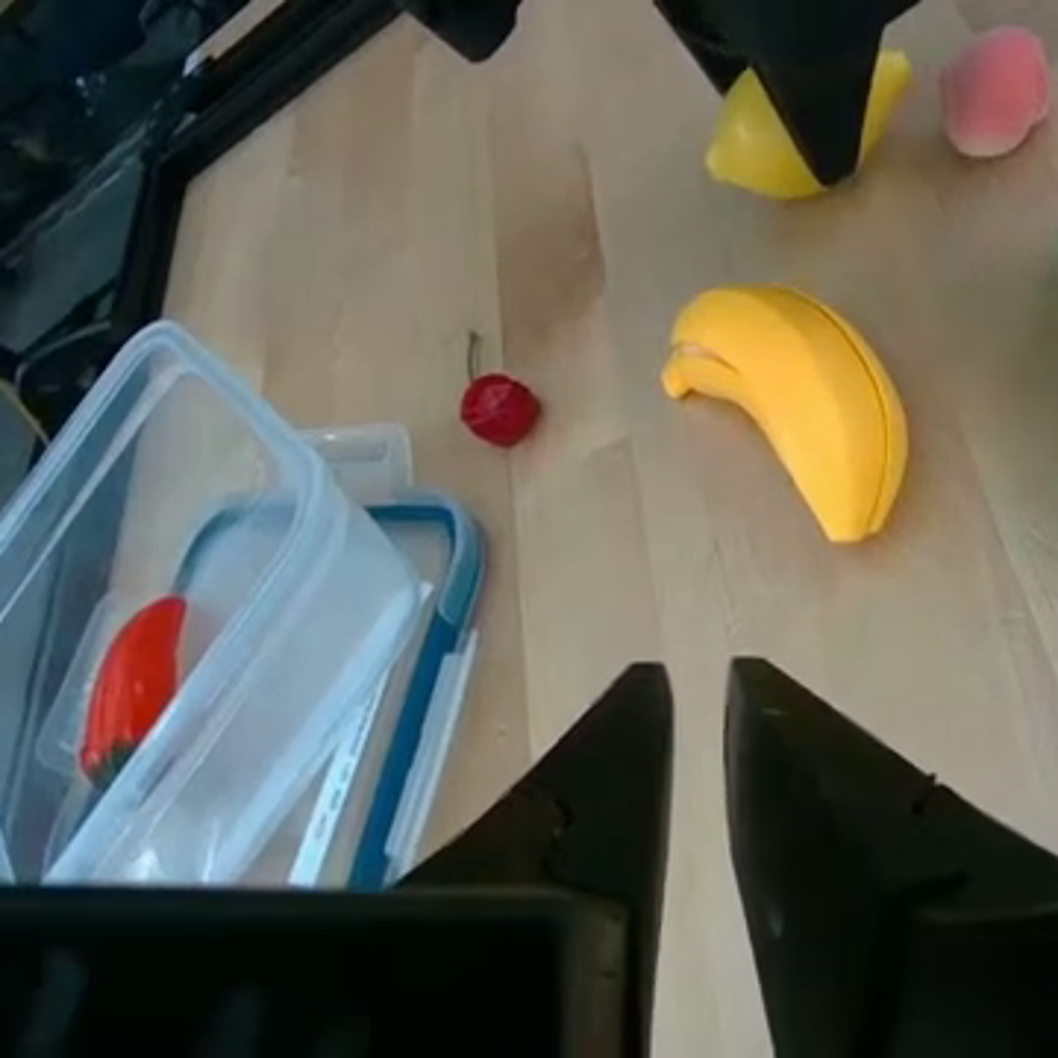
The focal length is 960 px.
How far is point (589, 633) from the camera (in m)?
0.280
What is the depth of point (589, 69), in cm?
40.8
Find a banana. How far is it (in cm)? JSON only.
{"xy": [771, 354], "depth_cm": 24.8}
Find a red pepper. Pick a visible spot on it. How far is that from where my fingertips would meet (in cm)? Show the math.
Where the fingertips would meet: at (702, 705), depth ~ 11.0 cm
Red pepper: at (139, 674), depth ~ 35.0 cm
Forward = object depth - fingertip depth = 35.0 - 11.0 = 24.0 cm
Right of the fingertips ~ -18.6 cm
Down from the fingertips ~ 3.1 cm
Straight-line distance = sqrt(forward**2 + right**2 + down**2) = sqrt(24.0**2 + (-18.6)**2 + 3.1**2) = 30.5 cm
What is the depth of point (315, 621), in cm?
26.7
